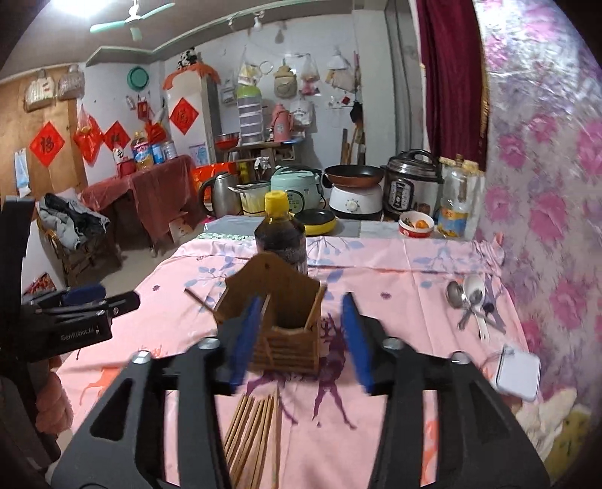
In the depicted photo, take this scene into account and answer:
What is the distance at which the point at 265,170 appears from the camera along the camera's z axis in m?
2.07

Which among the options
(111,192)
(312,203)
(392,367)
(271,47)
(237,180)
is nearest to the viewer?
(392,367)

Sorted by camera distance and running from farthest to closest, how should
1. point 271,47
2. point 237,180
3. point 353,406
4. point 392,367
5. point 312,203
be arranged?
point 271,47 → point 237,180 → point 312,203 → point 353,406 → point 392,367

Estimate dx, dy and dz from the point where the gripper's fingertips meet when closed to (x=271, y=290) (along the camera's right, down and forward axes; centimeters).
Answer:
(-4.3, 3.6, 19.9)

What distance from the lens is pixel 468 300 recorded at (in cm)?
41.1

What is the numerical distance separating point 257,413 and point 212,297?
0.31 metres

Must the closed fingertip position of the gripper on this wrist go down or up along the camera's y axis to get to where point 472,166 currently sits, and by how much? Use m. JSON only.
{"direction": "up", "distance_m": 0.250}

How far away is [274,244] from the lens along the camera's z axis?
1.035 feet

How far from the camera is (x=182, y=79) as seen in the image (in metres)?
1.84

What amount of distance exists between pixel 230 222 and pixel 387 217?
2.160 feet

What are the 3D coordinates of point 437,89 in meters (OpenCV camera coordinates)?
(0.595, -0.663, 0.720)

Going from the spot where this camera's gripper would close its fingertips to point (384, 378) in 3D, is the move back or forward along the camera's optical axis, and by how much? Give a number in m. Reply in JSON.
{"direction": "back", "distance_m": 0.070}

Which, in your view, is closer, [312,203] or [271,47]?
[312,203]

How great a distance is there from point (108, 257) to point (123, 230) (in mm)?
420

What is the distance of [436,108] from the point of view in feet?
2.51

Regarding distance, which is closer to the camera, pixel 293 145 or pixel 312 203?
pixel 312 203

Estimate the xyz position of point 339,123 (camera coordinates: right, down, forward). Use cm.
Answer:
(40.0, -121.6, 217.0)

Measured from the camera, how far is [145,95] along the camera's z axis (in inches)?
81.61

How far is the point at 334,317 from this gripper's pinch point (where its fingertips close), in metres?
0.34

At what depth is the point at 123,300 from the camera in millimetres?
154

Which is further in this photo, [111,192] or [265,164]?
[265,164]

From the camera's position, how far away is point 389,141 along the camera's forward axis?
197.1 centimetres

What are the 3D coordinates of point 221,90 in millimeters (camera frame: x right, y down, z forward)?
(-918, -1728, 2145)

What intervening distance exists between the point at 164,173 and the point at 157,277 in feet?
4.78

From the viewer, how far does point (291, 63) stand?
1.92 metres

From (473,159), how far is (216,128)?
8.302 ft

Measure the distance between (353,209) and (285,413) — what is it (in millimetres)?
744
